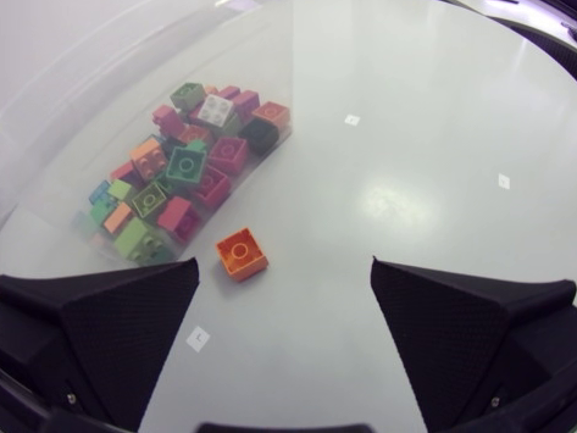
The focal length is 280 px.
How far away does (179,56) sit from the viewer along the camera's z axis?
127 mm

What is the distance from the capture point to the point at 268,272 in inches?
8.92

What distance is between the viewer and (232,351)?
0.195 m

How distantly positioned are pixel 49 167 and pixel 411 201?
0.273 meters

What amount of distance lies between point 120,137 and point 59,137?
4.2 cm

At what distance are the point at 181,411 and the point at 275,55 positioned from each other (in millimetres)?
307

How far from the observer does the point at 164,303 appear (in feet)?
0.254

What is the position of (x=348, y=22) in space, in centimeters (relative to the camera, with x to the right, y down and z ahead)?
(13.2, -41.4, 47.9)

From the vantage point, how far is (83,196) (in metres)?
0.128

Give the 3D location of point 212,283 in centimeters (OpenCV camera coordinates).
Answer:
(-6.4, 5.8, 22.7)

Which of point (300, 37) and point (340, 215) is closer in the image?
point (340, 215)

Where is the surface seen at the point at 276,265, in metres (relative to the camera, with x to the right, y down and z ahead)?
(-0.010, 0.041, 0.229)

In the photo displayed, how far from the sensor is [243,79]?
19.3 centimetres

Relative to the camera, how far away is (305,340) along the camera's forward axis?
19.4 cm

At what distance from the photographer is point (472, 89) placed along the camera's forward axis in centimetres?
32.2

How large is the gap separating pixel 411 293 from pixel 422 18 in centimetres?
70.3

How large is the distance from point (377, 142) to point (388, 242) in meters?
0.120

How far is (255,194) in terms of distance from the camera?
10.60 inches

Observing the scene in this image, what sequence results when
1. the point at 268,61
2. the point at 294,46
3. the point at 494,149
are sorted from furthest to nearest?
the point at 294,46
the point at 494,149
the point at 268,61

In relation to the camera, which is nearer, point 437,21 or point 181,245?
point 181,245

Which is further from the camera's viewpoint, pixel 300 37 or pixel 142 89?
pixel 300 37

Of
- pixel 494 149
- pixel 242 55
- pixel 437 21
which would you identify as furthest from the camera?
pixel 437 21

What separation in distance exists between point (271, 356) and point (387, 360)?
0.087 m
